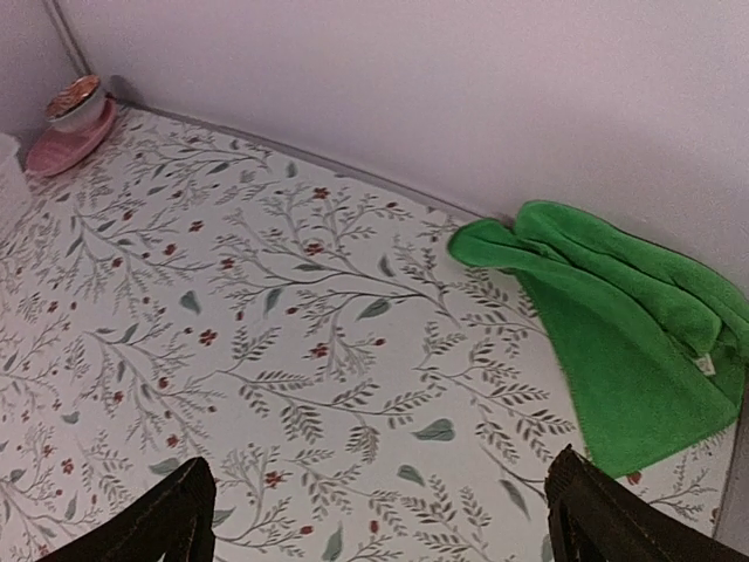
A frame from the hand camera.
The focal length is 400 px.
(1) Give me the side offset to the cloth seen at (630, 310), measured from the fingertips. No need to be exact. Tell me briefly.
Solution: Approximately 218 mm to the right.
(2) What is the distance that the fingertips are from the small white label seen at (703, 363)? No need to be exact. Answer in a sentence.
Solution: That's about 341 mm.
(3) Tool tip moves 150 mm along its heading. Still short of the cloth seen at (630, 310) afterwards? Write 1 for yes and 0 for no.
Solution: 1
